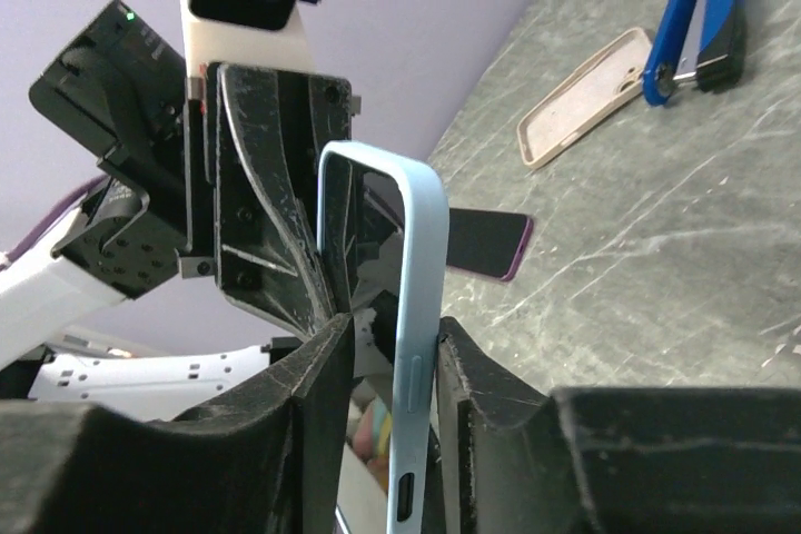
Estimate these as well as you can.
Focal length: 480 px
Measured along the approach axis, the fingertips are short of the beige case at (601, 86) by 35.3 cm.
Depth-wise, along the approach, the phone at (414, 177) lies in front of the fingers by 1.0 cm.
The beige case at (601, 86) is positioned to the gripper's right.
